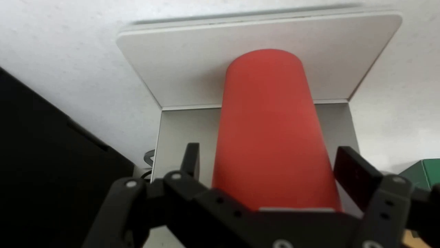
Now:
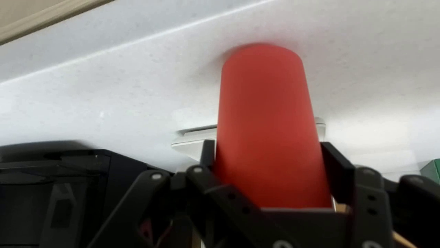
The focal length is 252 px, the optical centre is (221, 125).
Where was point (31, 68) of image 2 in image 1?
out of view
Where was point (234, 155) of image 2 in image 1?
moved
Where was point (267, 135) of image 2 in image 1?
moved
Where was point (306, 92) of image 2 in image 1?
moved
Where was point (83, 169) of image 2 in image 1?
out of view
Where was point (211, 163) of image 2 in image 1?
on the gripper
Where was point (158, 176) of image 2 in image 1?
on the gripper
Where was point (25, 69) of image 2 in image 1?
out of view
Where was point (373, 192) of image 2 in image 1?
on the gripper
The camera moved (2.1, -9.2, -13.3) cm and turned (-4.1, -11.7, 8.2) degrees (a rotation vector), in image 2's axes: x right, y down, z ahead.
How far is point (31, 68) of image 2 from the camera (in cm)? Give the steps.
Match in image 1: out of view, so can't triangulate
Depth by eye ≈ 21.1 cm
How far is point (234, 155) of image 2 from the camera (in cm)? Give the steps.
Match in image 1: it moved, so can't triangulate
Depth by eye ≈ 14.2 cm
